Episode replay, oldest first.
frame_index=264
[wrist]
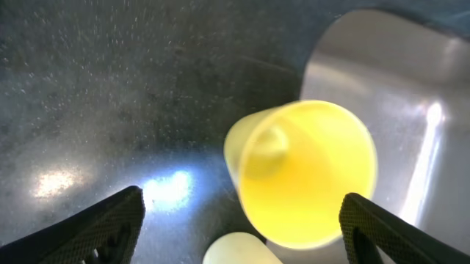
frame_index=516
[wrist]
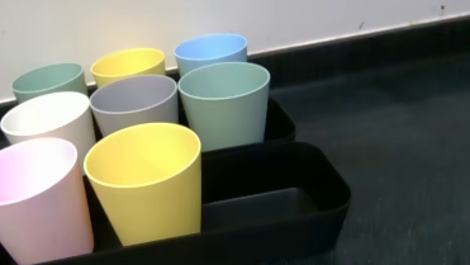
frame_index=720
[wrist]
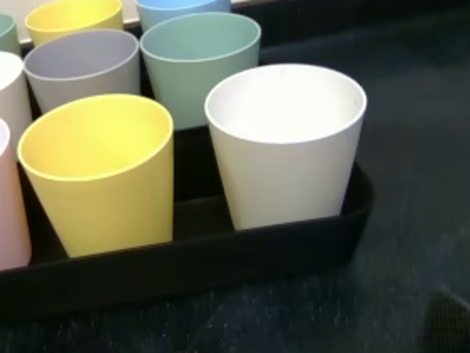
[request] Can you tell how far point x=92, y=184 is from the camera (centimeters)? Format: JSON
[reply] {"answer_cm": 23}
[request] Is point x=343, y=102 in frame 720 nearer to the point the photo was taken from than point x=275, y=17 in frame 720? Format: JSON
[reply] {"answer": true}
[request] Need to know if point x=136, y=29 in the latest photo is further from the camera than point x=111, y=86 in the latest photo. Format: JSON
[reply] {"answer": true}
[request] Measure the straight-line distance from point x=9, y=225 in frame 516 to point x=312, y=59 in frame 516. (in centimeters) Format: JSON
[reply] {"answer_cm": 38}
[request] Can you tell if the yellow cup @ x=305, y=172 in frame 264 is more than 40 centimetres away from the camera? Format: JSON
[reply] {"answer": false}
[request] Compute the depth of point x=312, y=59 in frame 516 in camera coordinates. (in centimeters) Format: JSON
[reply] {"answer_cm": 50}
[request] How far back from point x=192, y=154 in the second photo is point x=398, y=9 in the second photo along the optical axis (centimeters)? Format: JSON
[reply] {"answer_cm": 26}
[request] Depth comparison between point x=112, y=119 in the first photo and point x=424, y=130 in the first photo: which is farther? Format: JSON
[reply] {"answer": "point x=424, y=130 in the first photo"}
